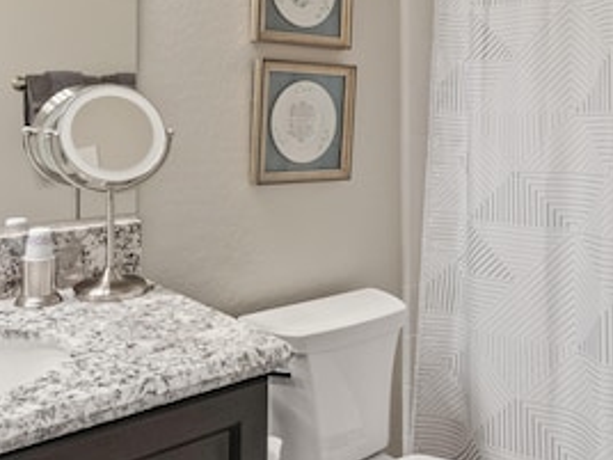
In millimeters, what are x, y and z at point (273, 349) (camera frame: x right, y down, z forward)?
(-50, 178, 1094)

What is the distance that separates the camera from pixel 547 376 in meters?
1.74

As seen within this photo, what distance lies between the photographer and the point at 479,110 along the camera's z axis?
1.83 m

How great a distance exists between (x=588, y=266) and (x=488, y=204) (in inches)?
11.9

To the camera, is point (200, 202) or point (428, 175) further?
point (428, 175)

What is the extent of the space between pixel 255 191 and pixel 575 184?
0.75 metres

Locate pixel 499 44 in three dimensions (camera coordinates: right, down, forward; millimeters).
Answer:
(489, -471, 1770)

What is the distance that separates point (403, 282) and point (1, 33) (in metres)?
1.26

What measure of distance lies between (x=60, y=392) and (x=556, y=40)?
133 centimetres

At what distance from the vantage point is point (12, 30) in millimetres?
1329

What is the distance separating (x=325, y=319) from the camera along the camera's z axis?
1.64m

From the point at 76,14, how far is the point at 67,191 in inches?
13.8

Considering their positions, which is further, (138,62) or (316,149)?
(316,149)

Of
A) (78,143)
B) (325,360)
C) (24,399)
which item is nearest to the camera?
(24,399)

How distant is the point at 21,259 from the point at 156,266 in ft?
1.03

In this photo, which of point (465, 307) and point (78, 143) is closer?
point (78, 143)

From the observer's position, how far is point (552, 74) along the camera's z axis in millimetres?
1665

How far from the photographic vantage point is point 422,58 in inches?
78.2

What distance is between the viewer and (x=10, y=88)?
4.40 feet

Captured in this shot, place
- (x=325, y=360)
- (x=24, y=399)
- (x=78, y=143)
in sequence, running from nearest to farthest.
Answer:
(x=24, y=399)
(x=78, y=143)
(x=325, y=360)

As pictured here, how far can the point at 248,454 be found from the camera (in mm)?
1075

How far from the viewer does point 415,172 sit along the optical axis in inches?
80.0

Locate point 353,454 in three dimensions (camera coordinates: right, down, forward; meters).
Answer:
(0.11, 0.52, 1.69)
